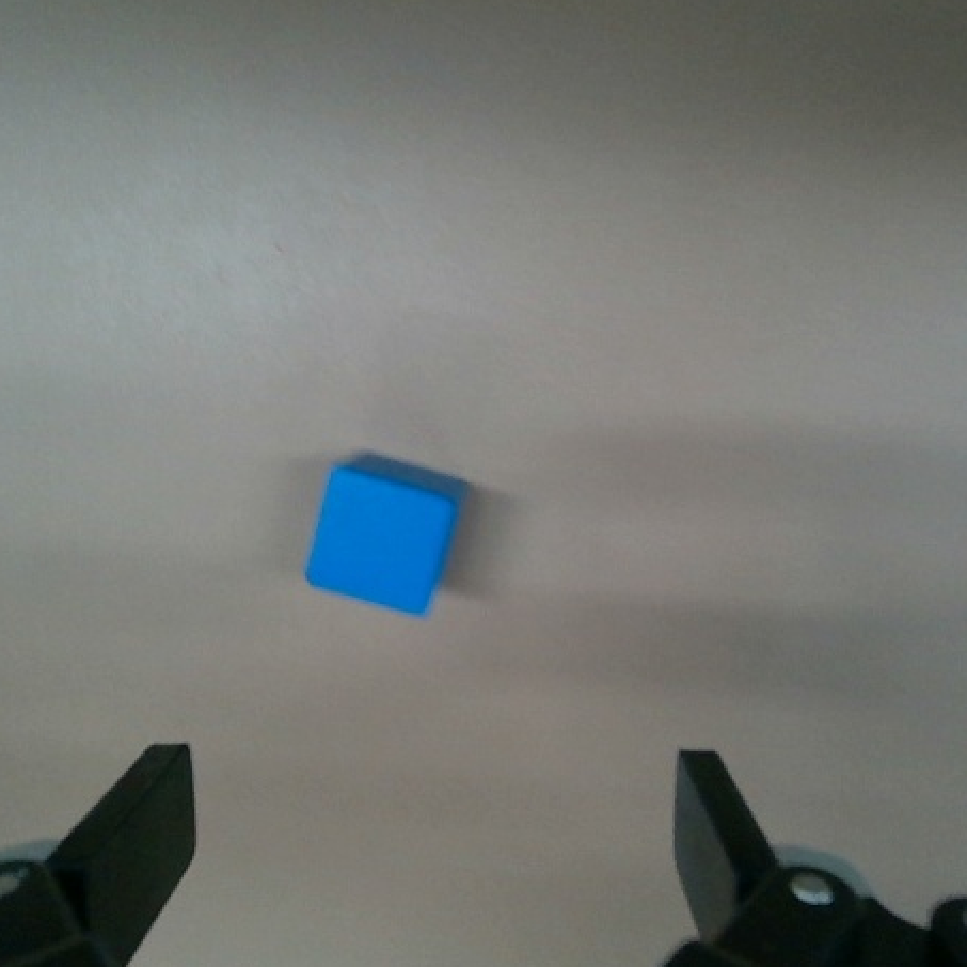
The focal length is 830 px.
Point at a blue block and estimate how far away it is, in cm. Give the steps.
Location: (391, 511)
Opposite edges: (321, 513), (446, 549)
Span in pixels = sqrt((446 - 321)^2 + (549 - 513)^2) = 130 px
Real span ≈ 5.0 cm
Depth = focal length * real span / span in pixels = 830 * 5.0 / 130 = 31.9 cm
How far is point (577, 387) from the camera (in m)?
0.356
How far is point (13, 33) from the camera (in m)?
0.347
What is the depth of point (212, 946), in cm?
40.9
